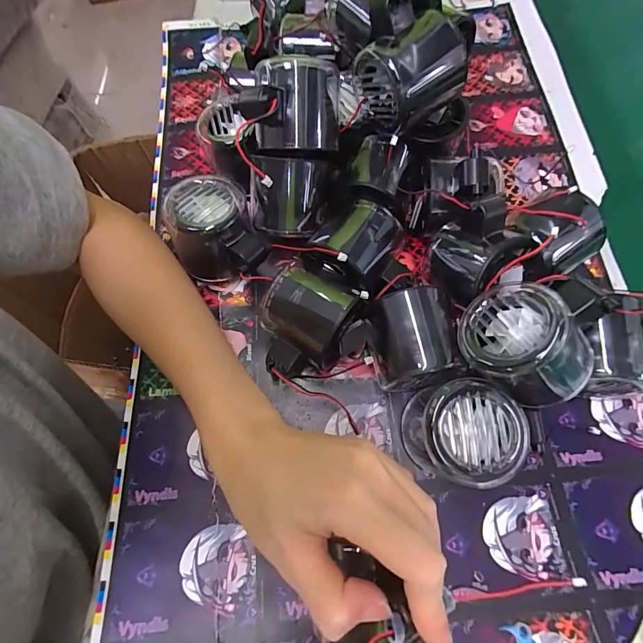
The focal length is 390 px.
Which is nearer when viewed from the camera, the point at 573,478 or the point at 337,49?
the point at 573,478

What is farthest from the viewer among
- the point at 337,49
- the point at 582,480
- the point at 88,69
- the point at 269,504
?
the point at 88,69

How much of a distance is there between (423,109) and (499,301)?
0.146 meters

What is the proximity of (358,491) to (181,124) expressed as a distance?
1.203 feet

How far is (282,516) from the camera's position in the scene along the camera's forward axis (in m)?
0.167

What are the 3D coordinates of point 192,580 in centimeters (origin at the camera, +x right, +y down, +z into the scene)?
(-7.5, 15.0, 22.5)

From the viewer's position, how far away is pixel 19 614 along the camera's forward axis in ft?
0.646

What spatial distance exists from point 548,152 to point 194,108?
33.1 centimetres

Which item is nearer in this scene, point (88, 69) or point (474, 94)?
point (474, 94)

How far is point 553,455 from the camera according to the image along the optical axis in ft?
0.826

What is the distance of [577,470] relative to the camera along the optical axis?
249 mm

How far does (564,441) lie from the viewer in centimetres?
25.5

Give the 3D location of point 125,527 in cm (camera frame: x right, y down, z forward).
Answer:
(-11.9, 12.5, 23.4)

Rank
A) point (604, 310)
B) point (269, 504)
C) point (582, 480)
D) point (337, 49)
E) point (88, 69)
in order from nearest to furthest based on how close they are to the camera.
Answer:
point (269, 504), point (604, 310), point (582, 480), point (337, 49), point (88, 69)

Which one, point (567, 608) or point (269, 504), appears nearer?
point (269, 504)

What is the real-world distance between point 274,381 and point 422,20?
9.80 inches

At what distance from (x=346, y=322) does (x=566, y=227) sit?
0.157m

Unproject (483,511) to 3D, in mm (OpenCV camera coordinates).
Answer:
(101, 119, 241)

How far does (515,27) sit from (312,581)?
510mm

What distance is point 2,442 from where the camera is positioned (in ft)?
0.700

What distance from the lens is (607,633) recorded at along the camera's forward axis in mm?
211

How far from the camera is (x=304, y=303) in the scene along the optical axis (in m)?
0.252

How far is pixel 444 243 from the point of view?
0.886 feet
